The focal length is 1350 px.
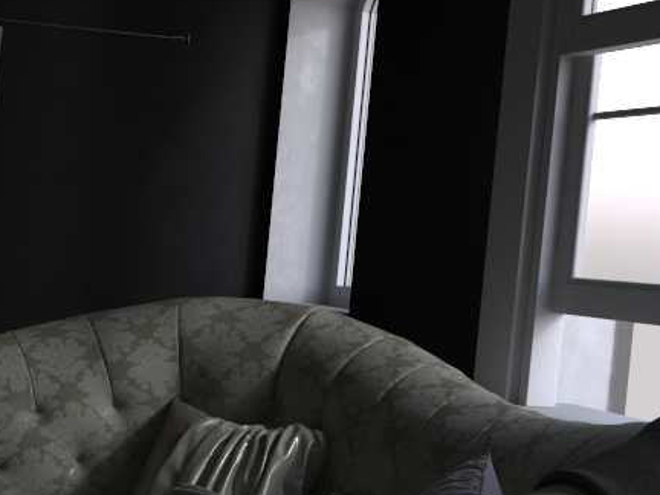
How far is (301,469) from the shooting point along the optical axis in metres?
3.42

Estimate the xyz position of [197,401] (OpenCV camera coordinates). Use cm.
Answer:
(-37, 43, 377)

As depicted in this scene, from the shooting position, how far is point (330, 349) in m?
3.69

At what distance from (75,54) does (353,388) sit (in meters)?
2.58

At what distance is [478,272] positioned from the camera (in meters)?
4.31

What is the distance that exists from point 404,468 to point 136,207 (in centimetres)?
275

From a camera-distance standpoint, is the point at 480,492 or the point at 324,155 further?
the point at 324,155

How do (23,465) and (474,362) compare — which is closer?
(23,465)

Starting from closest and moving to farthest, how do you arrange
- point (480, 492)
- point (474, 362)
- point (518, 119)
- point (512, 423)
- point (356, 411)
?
1. point (480, 492)
2. point (512, 423)
3. point (356, 411)
4. point (518, 119)
5. point (474, 362)

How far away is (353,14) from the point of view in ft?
19.7

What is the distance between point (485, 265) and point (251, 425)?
0.85 metres

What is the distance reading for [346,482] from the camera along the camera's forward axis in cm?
339

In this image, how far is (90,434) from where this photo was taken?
145 inches

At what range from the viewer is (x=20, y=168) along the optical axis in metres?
5.47

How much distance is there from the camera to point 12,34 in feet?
17.9

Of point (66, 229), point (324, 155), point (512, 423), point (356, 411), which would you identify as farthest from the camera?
point (324, 155)

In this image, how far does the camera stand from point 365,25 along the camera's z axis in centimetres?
592

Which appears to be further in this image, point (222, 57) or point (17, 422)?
point (222, 57)

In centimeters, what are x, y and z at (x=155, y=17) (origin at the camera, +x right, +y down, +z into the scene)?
(-73, -96, 570)

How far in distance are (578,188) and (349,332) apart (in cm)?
75

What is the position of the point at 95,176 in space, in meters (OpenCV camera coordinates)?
(-0.97, -0.29, 5.61)

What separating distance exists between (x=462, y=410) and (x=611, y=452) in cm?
159

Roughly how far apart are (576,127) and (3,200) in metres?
2.59
